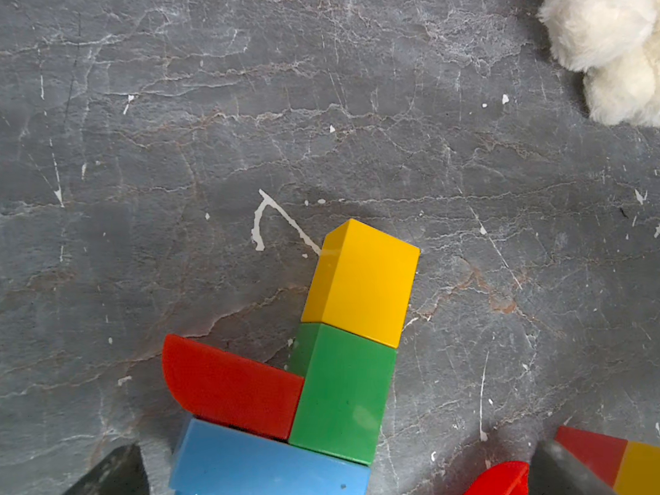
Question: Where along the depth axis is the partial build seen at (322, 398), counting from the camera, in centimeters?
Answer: approximately 14.4 cm

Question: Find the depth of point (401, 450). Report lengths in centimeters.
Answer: approximately 18.3 cm

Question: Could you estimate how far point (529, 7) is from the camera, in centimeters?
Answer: approximately 25.7 cm

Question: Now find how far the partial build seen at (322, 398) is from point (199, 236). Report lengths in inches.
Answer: approximately 3.1 in

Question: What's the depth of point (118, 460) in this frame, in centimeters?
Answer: approximately 9.0 cm

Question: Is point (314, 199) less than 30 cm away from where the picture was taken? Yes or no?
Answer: yes

